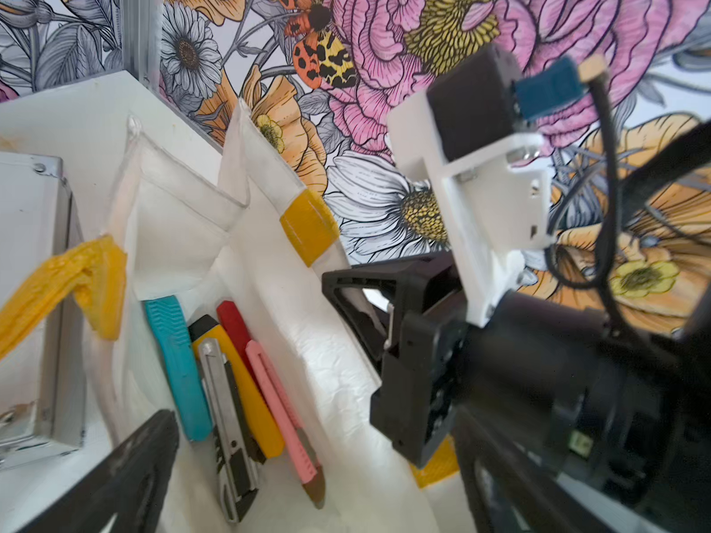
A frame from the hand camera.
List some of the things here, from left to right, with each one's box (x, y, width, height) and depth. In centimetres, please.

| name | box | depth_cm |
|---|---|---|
| teal utility knife | [143, 296, 70, 145] | 32.0 |
| yellow utility knife | [189, 315, 95, 144] | 29.8 |
| silver utility knife | [199, 337, 59, 186] | 27.5 |
| red utility knife | [217, 301, 41, 82] | 34.4 |

